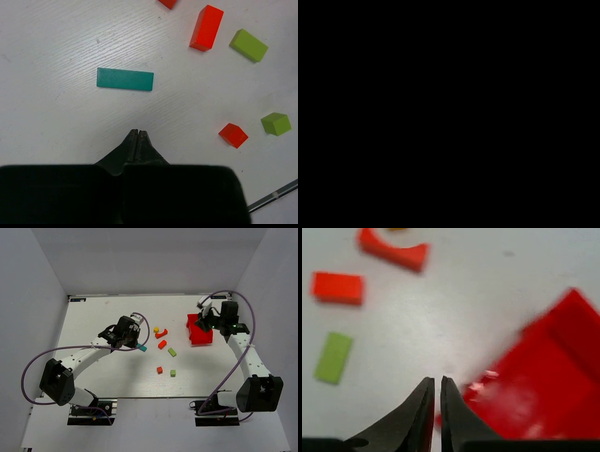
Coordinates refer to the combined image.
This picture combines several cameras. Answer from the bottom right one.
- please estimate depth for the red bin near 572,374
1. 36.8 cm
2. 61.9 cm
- 1
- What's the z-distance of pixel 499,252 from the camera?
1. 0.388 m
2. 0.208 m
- 1
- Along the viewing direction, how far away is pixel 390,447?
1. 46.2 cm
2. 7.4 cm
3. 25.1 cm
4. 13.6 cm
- 2
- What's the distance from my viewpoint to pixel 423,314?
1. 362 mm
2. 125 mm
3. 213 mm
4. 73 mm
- 1
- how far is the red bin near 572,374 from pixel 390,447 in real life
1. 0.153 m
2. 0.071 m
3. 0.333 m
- 3
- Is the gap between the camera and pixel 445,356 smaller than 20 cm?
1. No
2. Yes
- 1
